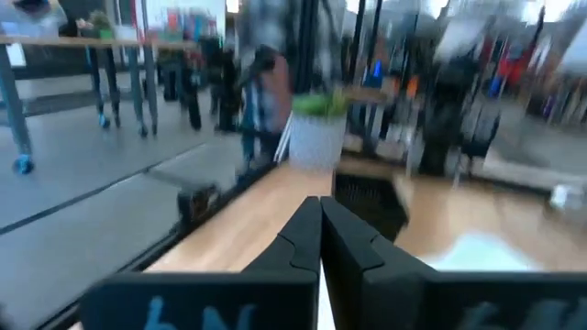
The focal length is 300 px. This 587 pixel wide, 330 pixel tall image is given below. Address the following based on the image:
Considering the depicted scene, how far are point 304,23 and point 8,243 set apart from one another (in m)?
2.054

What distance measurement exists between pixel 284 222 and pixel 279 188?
126mm

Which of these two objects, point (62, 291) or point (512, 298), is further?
point (62, 291)

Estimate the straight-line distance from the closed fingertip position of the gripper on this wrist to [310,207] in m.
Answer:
0.014

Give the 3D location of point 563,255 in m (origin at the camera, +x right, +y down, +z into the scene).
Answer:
(0.415, 0.139, 0.454)

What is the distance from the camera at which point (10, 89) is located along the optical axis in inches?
89.26

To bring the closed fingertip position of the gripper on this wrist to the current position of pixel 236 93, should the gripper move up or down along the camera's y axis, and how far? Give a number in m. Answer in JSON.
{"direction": "up", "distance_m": 0.243}

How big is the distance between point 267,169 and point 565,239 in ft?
1.881

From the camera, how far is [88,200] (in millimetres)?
2130

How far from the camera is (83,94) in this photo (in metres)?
3.423

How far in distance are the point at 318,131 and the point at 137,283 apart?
26.22 inches

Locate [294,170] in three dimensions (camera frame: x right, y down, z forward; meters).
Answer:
(0.000, 0.011, 0.710)

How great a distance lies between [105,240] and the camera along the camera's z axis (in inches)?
67.79

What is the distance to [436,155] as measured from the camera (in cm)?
72.9

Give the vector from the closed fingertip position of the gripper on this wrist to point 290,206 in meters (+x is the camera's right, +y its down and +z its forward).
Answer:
(-0.019, 0.058, 0.440)

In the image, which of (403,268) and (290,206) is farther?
(290,206)

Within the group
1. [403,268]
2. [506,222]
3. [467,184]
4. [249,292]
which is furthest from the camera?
[467,184]

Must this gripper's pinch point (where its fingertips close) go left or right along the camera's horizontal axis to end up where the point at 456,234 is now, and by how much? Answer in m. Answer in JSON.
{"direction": "right", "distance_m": 0.261}

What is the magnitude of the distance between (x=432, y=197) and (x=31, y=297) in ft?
5.779

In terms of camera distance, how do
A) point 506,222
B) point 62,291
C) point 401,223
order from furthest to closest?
point 62,291 → point 506,222 → point 401,223

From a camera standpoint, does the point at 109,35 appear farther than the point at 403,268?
Yes

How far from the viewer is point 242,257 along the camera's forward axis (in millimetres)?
412

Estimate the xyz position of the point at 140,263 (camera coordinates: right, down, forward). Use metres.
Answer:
(-0.204, 0.130, 0.389)

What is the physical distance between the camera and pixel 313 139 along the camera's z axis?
0.698 metres

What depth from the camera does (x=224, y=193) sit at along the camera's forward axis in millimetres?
562

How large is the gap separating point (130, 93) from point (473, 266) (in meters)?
3.832

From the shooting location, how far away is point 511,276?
3.8cm
